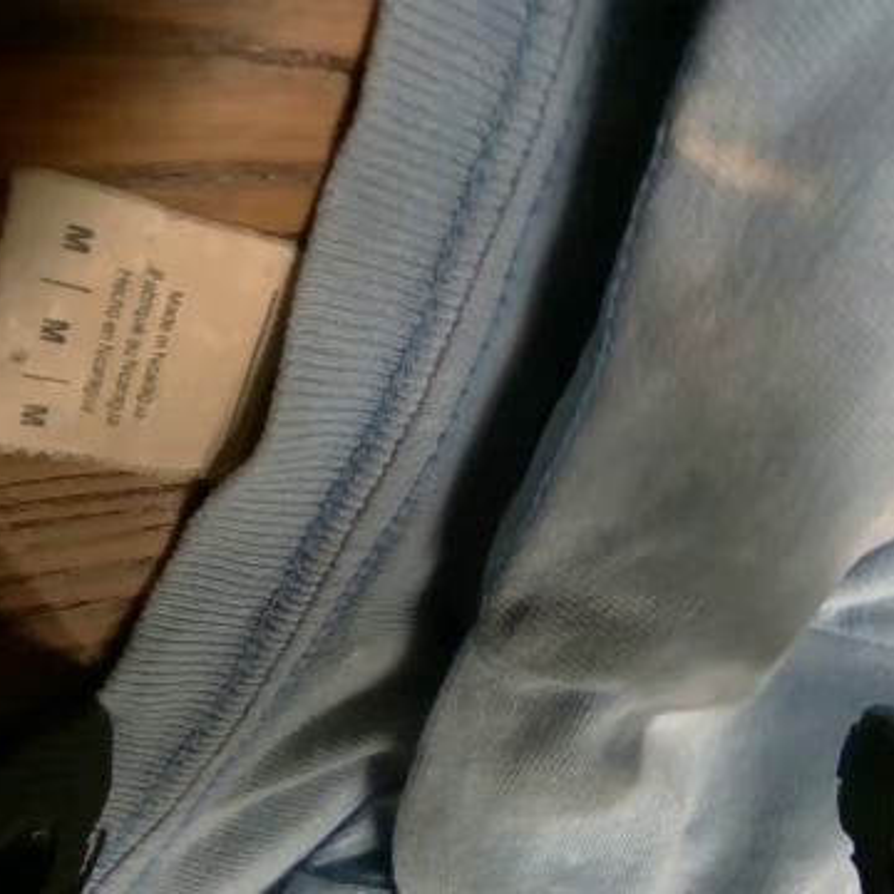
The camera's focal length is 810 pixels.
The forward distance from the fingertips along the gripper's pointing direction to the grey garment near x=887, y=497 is 1.0 cm.
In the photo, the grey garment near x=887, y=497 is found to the right of the gripper.
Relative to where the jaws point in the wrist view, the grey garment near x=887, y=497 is 2.7 cm up.
